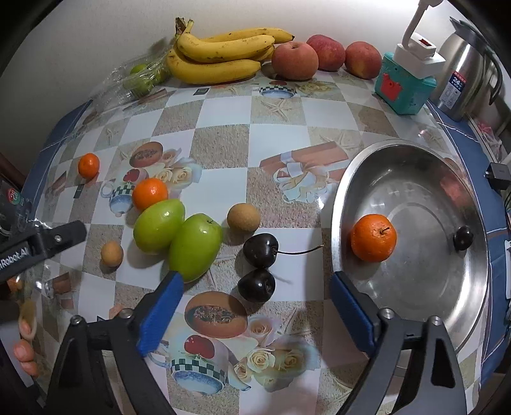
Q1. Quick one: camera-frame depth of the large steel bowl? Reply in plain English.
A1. In this image, the depth of the large steel bowl is roughly 17.0 cm.

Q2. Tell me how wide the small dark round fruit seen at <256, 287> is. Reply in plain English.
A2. A gripper closing on the small dark round fruit seen at <256, 287> needs an opening of about 2.6 cm.

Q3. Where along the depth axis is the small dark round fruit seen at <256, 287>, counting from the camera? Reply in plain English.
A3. From the viewpoint of this photo, the small dark round fruit seen at <256, 287> is 13.1 cm away.

